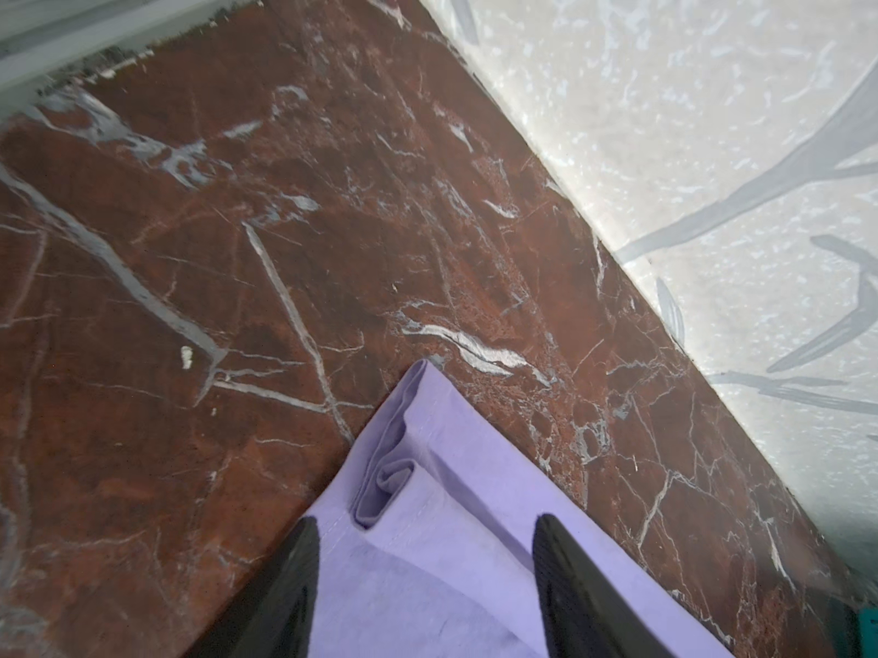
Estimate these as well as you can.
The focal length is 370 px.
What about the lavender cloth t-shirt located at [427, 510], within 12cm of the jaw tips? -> yes
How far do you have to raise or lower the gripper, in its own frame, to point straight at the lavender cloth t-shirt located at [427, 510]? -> 5.0cm down
